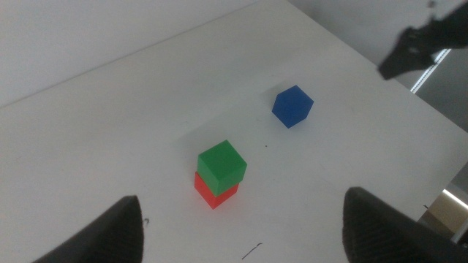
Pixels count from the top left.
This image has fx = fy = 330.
need width of the blue cube at (293, 102)
(Unit: cm) Roughly is fine. Format: JSON -> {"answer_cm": 7}
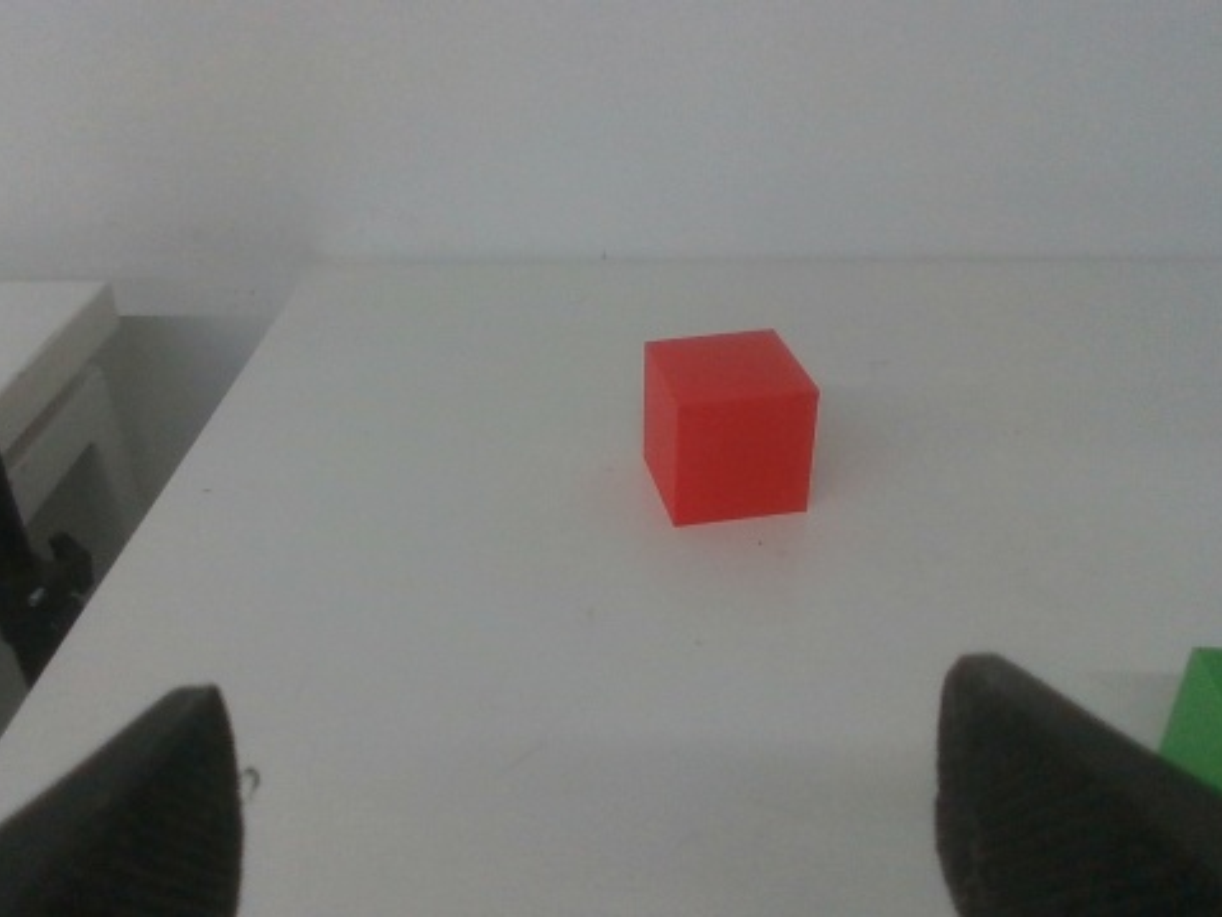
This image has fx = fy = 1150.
need width of the red cube at (731, 396)
(Unit: cm) Roughly is fine. Format: JSON -> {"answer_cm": 6}
